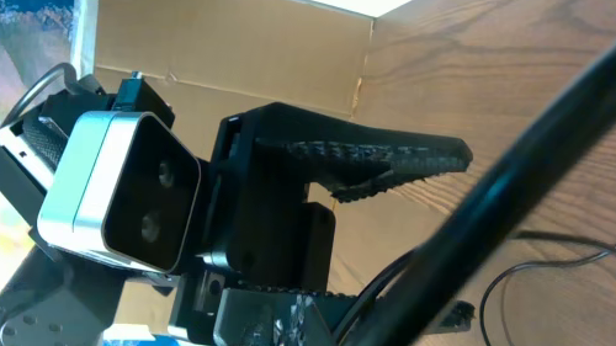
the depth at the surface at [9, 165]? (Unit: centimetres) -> About 19.1 cm
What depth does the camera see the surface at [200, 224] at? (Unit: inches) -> About 6.4 in
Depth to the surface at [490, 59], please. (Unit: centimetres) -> About 53.5 cm
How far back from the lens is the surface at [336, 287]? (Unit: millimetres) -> About 889 mm
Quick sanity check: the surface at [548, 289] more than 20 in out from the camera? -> No
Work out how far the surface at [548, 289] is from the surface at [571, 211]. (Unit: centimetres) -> About 7.9 cm
